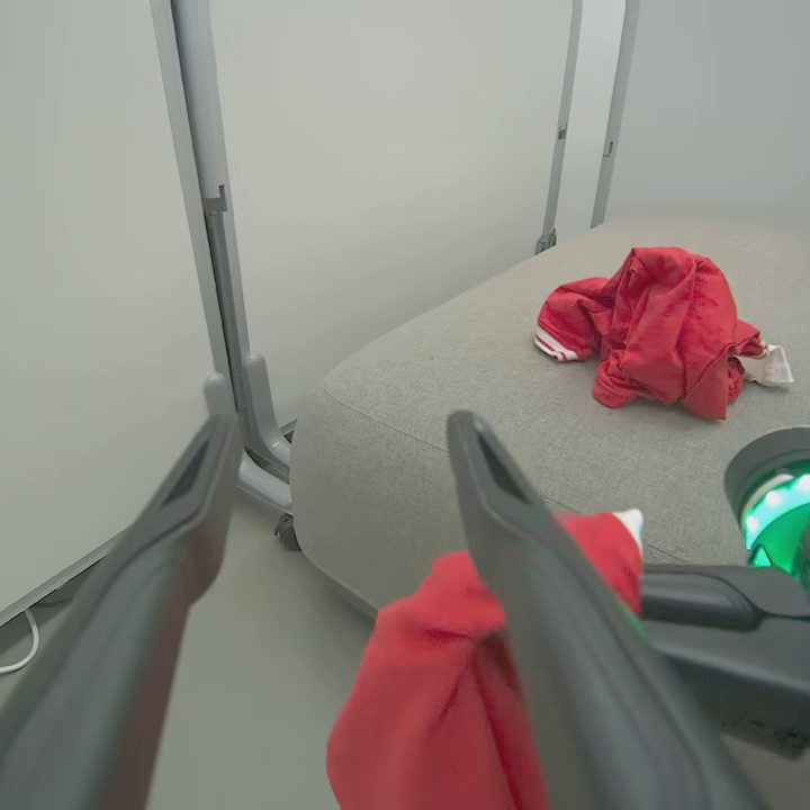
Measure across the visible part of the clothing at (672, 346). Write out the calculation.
True size ≈ 16.0 cm
Opposite edges: (595, 278), (732, 399)
Size in the image = √((732 - 595)² + (399 - 278)²) = 183 px
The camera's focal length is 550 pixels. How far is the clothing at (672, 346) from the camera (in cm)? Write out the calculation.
Depth = focal length × true size / size in the image = 550 × 16.0 / 183 = 48.1 cm
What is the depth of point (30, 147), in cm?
54.8
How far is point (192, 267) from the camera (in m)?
0.741
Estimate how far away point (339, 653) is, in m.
0.692
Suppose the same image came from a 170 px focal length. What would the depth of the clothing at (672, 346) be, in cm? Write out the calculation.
Depth = focal length × true size / size in the image = 170 × 16.0 / 183 = 14.9 cm
